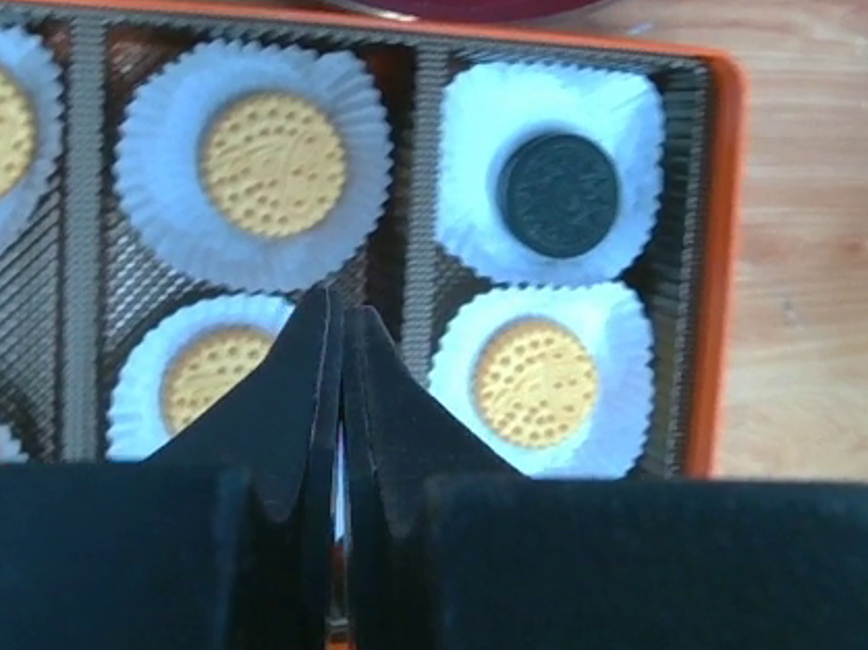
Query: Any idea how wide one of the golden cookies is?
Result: 4.6 centimeters.
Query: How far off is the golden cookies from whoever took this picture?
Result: 29.2 centimeters.
